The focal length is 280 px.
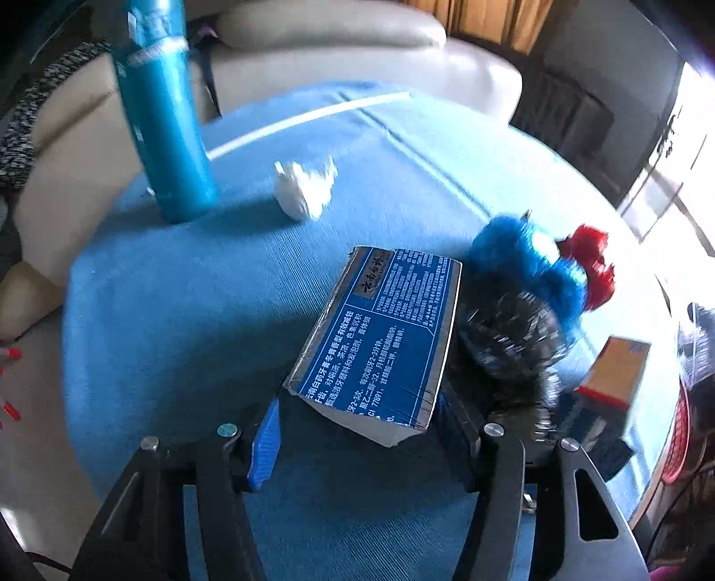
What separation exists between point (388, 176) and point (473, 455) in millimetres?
312

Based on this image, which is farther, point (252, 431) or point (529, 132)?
point (529, 132)

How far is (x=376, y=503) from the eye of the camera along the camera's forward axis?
137 millimetres

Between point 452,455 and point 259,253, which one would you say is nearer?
point 452,455

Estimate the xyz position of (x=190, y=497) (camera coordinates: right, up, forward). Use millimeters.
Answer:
(-104, -119, 117)

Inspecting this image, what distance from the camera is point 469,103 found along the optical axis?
608mm

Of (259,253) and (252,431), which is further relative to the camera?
(259,253)

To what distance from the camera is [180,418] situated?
0.488ft

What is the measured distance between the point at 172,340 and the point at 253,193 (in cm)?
18.0

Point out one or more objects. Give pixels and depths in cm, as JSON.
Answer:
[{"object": "upright teal metal bottle", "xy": [166, 117], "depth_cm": 15.3}, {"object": "crumpled white tissue", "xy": [306, 187], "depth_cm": 23.6}, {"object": "blue ribbed cloth-covered table", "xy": [178, 312], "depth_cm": 19.0}]

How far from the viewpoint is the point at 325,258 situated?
0.229 m

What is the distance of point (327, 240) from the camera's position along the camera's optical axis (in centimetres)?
24.0

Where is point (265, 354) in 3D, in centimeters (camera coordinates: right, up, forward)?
(-6.3, -3.3, 18.1)

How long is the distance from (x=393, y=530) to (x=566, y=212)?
1.578ft

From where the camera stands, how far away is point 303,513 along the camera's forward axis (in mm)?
129

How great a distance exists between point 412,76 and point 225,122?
493 millimetres

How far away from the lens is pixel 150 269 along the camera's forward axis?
0.683 ft

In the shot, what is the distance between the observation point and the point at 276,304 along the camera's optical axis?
0.203 m
